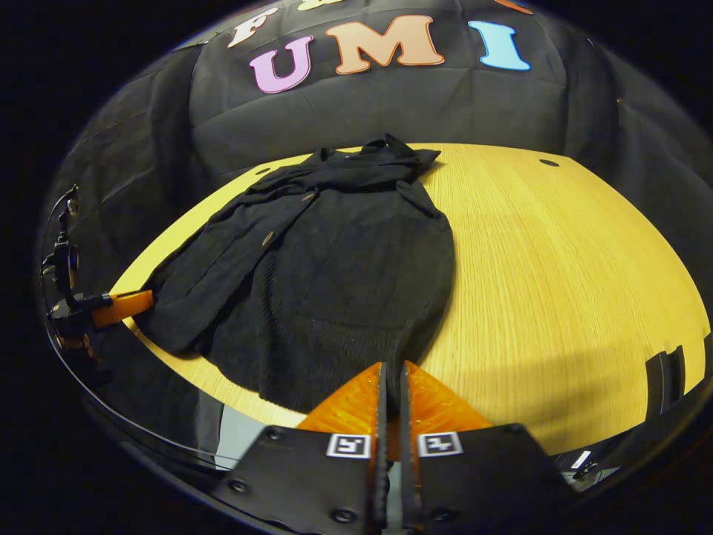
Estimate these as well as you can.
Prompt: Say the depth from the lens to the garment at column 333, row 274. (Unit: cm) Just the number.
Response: 23

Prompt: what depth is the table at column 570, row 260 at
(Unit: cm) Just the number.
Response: 20

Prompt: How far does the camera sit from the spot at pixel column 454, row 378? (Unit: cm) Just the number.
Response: 14

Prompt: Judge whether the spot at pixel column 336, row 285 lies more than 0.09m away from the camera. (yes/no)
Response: Yes

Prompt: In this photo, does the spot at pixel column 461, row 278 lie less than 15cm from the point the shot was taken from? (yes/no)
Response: No

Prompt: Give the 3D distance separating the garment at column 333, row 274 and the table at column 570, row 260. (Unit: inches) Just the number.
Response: 10

